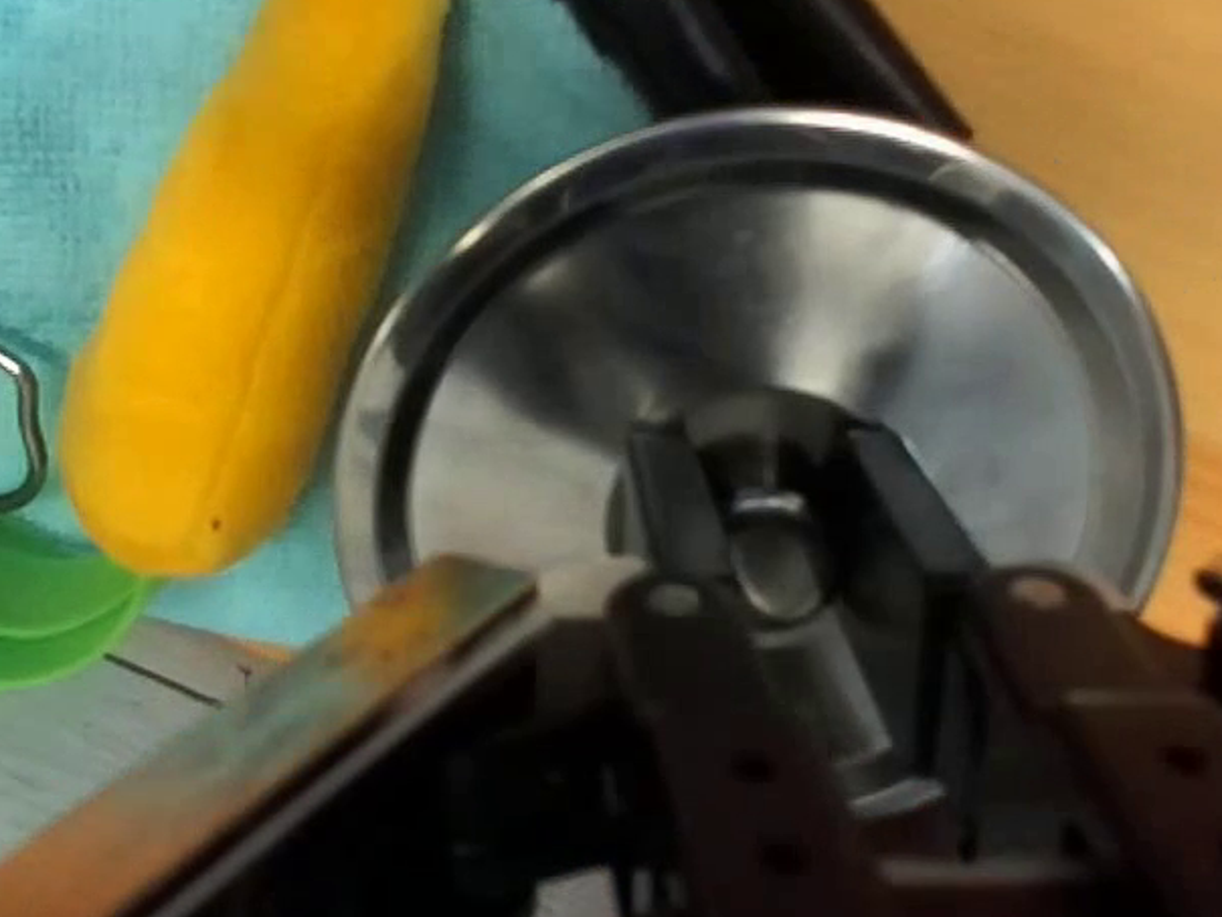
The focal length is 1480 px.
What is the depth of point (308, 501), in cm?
22.1
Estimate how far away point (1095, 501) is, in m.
0.180
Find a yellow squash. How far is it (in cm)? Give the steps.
Position in the image: (207, 367)
Opposite edges: (176, 155), (385, 256)
Apparent span = sqrt((385 - 176)^2 + (256 - 155)^2) = 232 px
Physical span ≈ 2.9 cm
Distance = focal length * physical span / apparent span = 1480 * 2.9 / 232 = 18.5 cm
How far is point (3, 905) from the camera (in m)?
0.089
